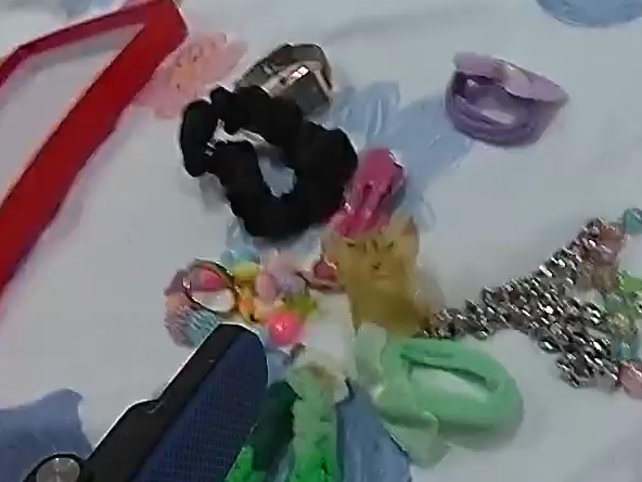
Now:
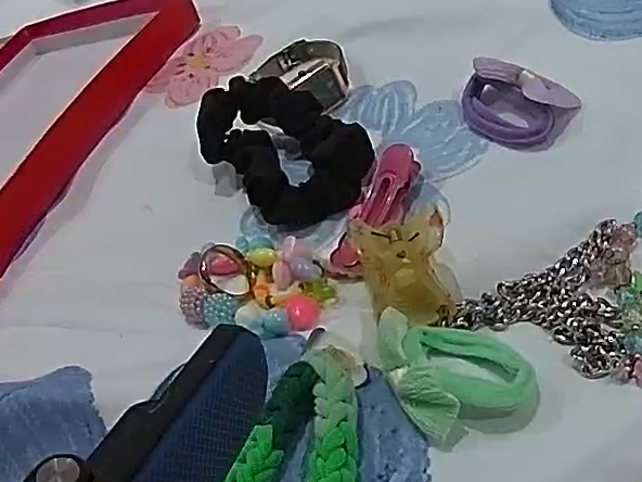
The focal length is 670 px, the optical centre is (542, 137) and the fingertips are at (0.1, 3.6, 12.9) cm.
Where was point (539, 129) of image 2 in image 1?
[523, 124]
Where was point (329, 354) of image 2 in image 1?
[308, 371]
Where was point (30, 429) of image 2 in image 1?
[23, 455]
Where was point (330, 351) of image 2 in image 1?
[310, 367]
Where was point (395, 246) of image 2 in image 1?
[371, 258]
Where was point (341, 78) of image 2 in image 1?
[324, 82]
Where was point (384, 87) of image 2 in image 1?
[367, 88]
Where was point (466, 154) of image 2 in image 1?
[451, 155]
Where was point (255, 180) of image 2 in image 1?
[237, 193]
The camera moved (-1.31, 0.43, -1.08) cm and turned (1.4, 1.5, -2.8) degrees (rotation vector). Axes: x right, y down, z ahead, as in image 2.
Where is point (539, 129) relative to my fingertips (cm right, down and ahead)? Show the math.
Match in image 1: (523, 124)
Lens distortion: small
With the camera's turn undone = (523, 124) rotated by (-1.4, -1.5, 2.8) degrees = (506, 139)
Shift in x = 506 - 539 = -33 px
Pixels from centre = 506 - 542 = -36 px
Depth = (focal length * move right - pixels from centre * move ahead) / shift = (670 * (-1.31) - (-36) * (-1.08)) / (-33) = (-877.7 - 38.88) / (-33) = -916.58 / (-33) = 27.8 cm
Right of the camera = (x - centre x) * depth / focal length = (539 - 542) * 27.8 / 670 = -0.1 cm
Down from the camera = (y - centre y) * depth / focal length = (129 - 137) * 27.8 / 670 = -0.3 cm
From the fingertips = (right, down, depth) - fingertips = (-0.1, -0.3, 27.8) - (0.1, 3.6, 12.9) = (-0.2, -3.9, 14.9) cm
Would closing now pinch that exact spot? no
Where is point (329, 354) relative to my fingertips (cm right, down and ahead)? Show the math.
Match in image 1: (308, 371)
Lens distortion: too large to triangulate
Estimated depth ≈ 19.2 cm
Right of the camera ≈ -6.6 cm
Down from the camera ≈ 6.7 cm
From the fingertips = (right, down, depth) - fingertips = (-6.6, 6.7, 19.2) - (0.1, 3.6, 12.9) = (-6.7, 3.1, 6.3) cm
Would closing now pinch that exact spot? no
